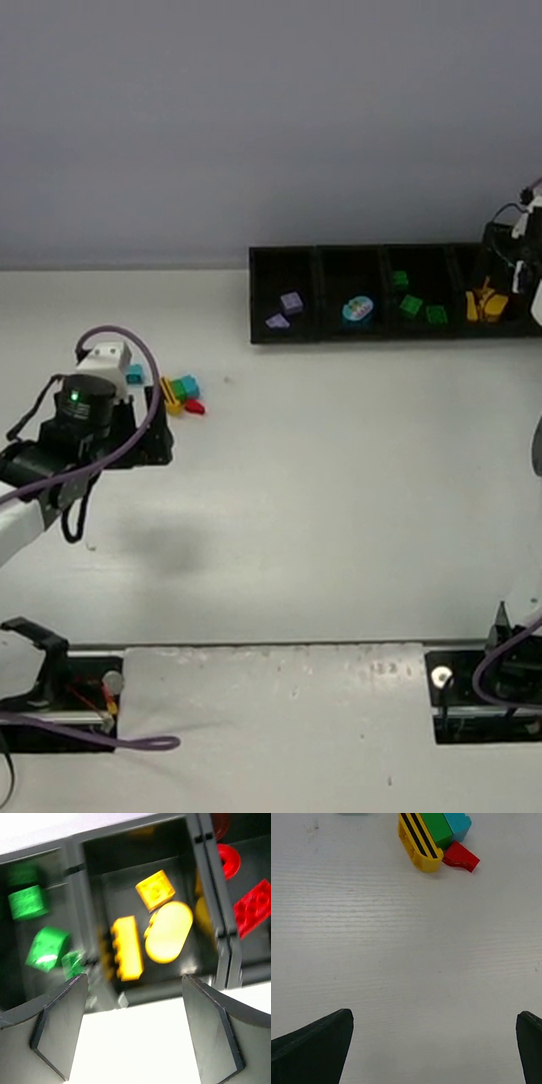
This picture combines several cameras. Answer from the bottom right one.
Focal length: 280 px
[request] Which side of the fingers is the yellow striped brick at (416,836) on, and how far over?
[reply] From here, 0.019 m left.
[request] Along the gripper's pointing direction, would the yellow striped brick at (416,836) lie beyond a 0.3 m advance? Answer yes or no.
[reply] no
